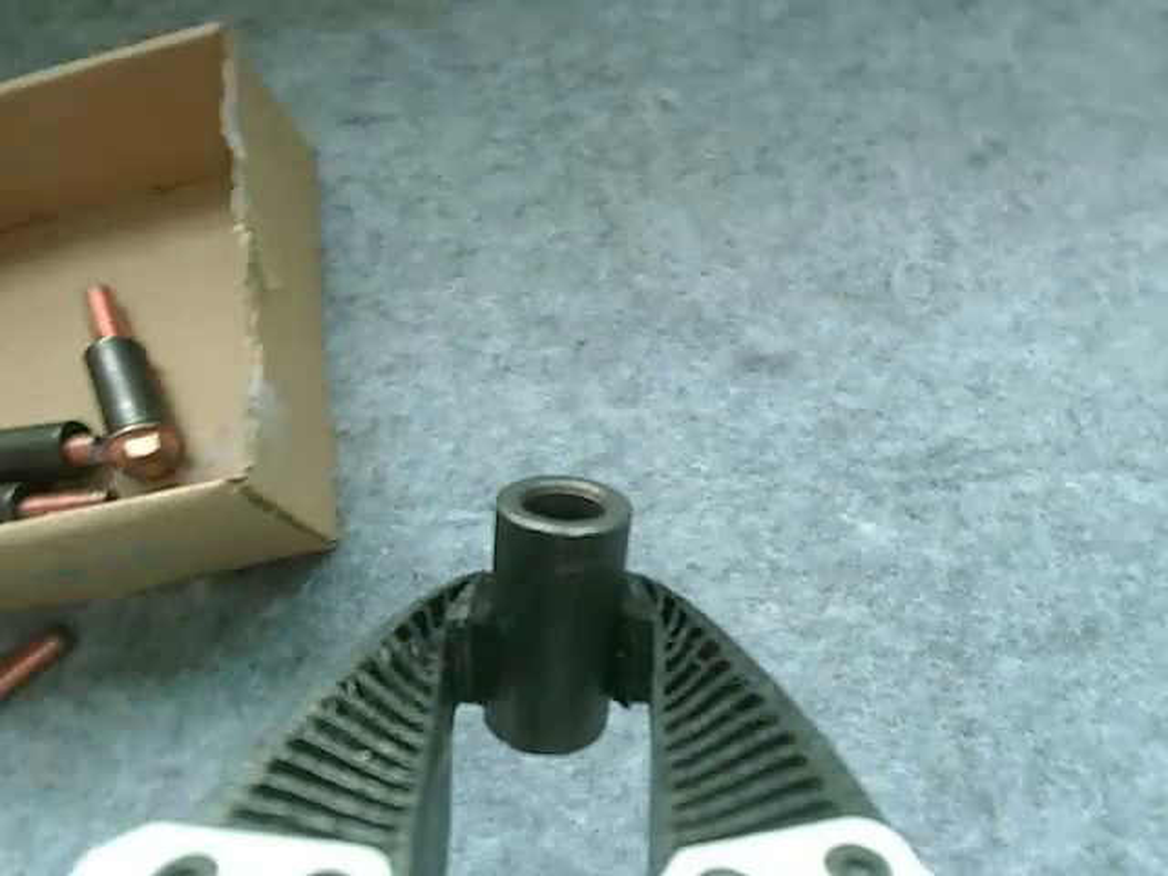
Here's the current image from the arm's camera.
Find the true width of the dark sleeve located at (x=557, y=550). (Unit: mm) Reply in plain English. -> The dark sleeve located at (x=557, y=550): about 18 mm.
Determine whether the dark sleeve located at (x=557, y=550) or the loose bolt located at (x=28, y=663) is closer to the camera. Reply in plain English. -> The dark sleeve is the nearer one.
Give me the longest visible dimension of the dark sleeve located at (x=557, y=550). (Unit: mm) Reply in plain English. -> 39 mm or so.
Estimate, in the real 3D scene, the distance from the loose bolt located at (x=28, y=663) to the dark sleeve located at (x=557, y=550). (Unit: mm) Reply in plain English. -> Roughly 193 mm in a straight line.
